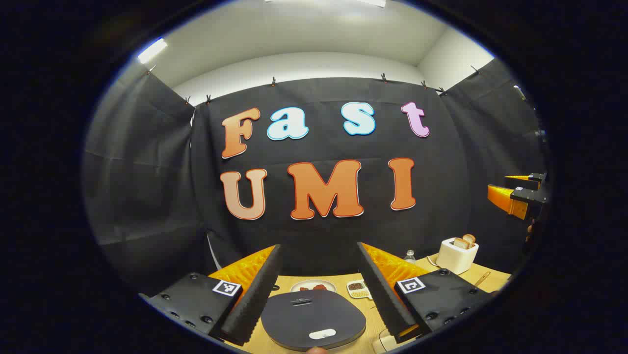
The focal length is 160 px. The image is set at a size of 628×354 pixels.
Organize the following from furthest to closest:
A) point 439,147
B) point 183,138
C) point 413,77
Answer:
point 413,77 > point 183,138 > point 439,147

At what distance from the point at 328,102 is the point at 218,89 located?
99.4cm

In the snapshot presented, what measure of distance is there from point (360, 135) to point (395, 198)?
16.02 inches

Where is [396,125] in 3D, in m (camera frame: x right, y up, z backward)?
(0.460, 0.340, -0.744)

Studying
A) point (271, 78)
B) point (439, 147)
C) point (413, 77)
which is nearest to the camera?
point (439, 147)

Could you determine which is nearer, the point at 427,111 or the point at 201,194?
the point at 427,111

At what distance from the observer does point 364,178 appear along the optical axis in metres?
0.731

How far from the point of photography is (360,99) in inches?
31.47

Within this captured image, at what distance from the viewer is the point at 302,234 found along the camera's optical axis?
0.752m

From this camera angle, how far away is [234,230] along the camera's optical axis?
83.0cm

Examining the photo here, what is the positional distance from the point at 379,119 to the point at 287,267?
1.075 metres

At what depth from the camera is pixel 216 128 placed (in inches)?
34.80

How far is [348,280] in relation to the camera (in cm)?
62.2

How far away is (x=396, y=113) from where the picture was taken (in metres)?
0.755

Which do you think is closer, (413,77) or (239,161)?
(239,161)

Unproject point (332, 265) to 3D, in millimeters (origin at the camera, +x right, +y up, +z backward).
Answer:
(97, -513, -709)

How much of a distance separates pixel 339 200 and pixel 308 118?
53.1cm

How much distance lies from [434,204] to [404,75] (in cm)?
156.6

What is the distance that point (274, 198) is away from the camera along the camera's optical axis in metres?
0.792

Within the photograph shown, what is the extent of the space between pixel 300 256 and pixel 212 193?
27.30 inches

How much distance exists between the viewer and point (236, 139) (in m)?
0.855

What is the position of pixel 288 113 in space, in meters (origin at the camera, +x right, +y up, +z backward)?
(-0.149, 0.431, -0.831)

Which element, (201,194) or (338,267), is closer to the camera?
(338,267)
